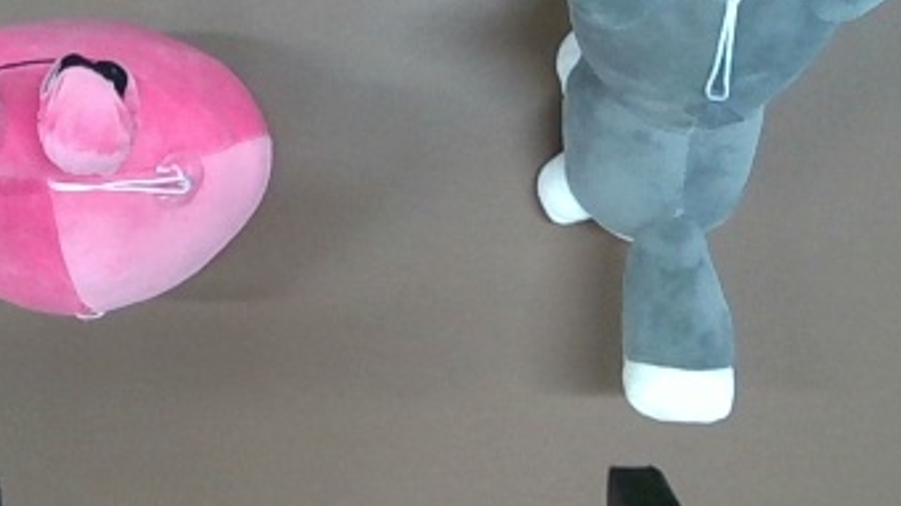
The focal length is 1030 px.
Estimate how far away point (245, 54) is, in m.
0.588
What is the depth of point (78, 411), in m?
0.601
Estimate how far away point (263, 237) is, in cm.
59.4
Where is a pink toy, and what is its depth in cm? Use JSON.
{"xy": [70, 162], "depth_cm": 40.9}
